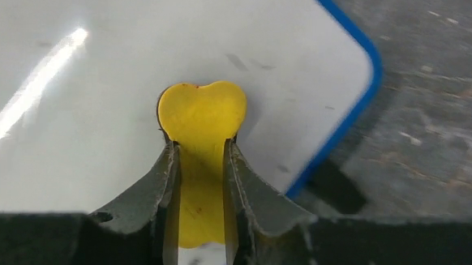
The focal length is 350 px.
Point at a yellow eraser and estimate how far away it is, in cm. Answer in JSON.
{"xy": [202, 110], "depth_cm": 14.4}
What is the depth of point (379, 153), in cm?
18.6
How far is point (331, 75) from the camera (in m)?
0.164
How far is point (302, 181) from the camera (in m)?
0.170
